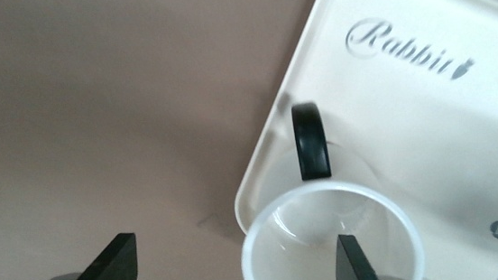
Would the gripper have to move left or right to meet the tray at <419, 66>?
right
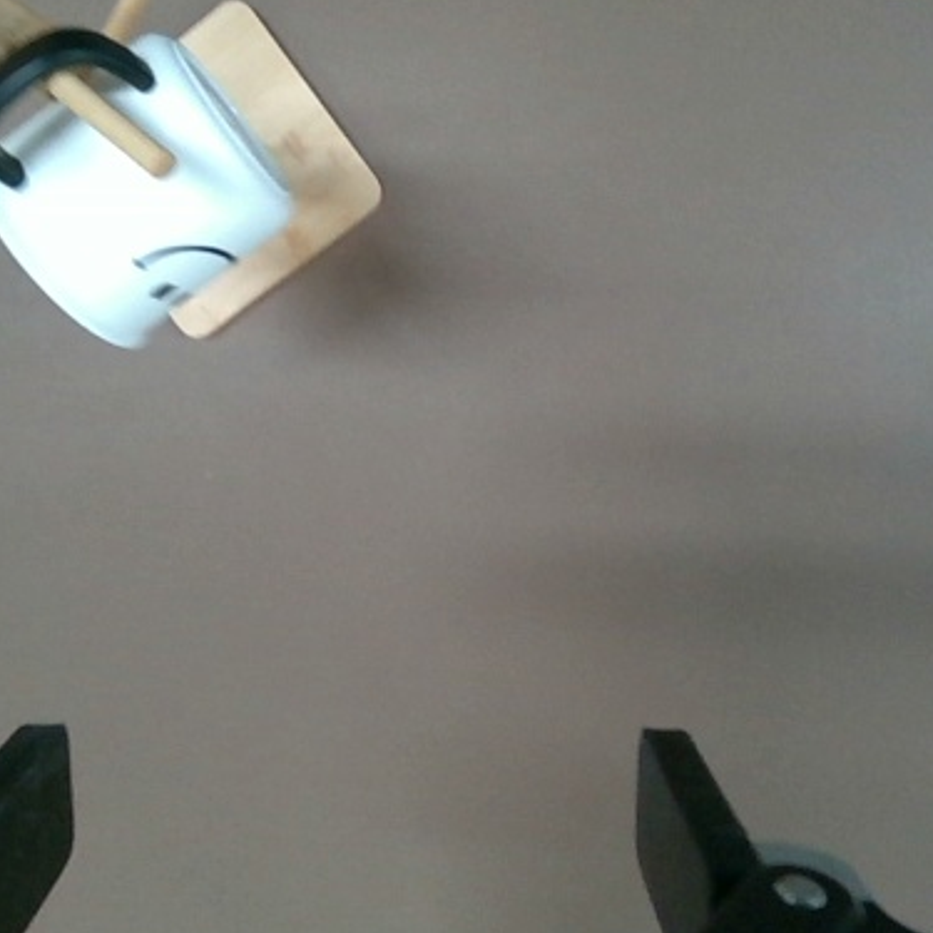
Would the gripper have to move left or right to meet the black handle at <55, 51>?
left
